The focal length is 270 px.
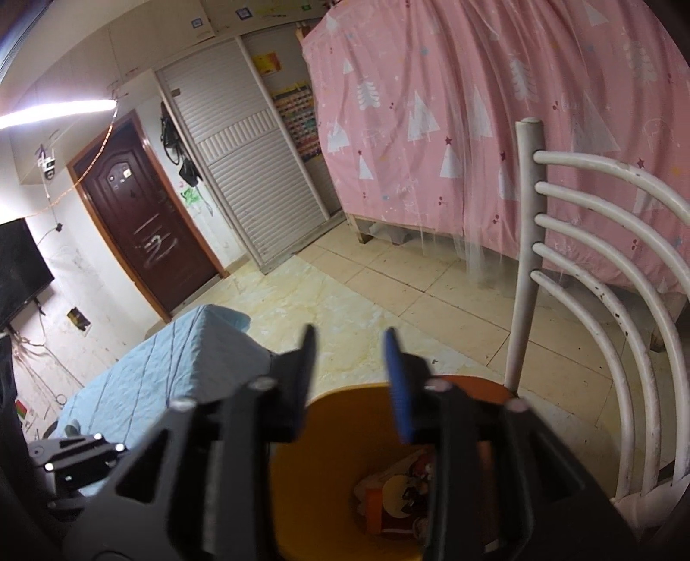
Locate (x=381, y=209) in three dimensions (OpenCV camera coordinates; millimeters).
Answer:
(180, -360, 1482)

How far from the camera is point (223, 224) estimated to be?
242.2 centimetres

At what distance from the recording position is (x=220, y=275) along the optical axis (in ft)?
8.379

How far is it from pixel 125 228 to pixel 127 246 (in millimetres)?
188

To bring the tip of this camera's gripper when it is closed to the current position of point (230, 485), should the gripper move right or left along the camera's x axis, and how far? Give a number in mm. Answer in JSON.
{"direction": "left", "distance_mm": 27}

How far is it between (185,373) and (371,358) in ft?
3.107

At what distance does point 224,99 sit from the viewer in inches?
61.90

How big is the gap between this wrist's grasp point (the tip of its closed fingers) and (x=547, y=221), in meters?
0.238

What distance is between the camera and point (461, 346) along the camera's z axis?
96.6 centimetres

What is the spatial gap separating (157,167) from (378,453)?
2.709 meters

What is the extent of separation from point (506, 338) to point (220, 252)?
2.570m

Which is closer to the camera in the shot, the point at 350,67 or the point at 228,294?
the point at 350,67

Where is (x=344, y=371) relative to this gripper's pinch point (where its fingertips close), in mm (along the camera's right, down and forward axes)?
(-22, 396, 973)

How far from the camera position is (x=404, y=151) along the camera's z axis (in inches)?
45.89

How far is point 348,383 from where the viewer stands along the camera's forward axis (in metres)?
1.046

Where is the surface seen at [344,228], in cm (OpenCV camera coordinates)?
(-4.4, -37.5, 228.2)

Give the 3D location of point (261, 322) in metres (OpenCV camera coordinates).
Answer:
(-0.580, 0.329, 1.658)

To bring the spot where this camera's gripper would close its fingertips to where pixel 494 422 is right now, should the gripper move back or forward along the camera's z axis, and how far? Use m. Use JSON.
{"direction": "back", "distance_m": 0.066}

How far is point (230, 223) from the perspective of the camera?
1.944m

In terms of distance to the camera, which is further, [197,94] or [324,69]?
[197,94]

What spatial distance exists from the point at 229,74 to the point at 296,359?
2338 mm

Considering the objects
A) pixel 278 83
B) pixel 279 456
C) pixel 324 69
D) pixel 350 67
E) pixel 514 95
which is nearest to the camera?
pixel 279 456

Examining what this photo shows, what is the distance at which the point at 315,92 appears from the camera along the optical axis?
1.409 metres

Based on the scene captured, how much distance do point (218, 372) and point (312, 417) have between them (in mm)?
125

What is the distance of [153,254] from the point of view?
214.6 cm

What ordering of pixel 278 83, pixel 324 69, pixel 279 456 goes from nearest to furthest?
pixel 279 456
pixel 324 69
pixel 278 83

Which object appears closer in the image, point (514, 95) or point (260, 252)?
point (514, 95)
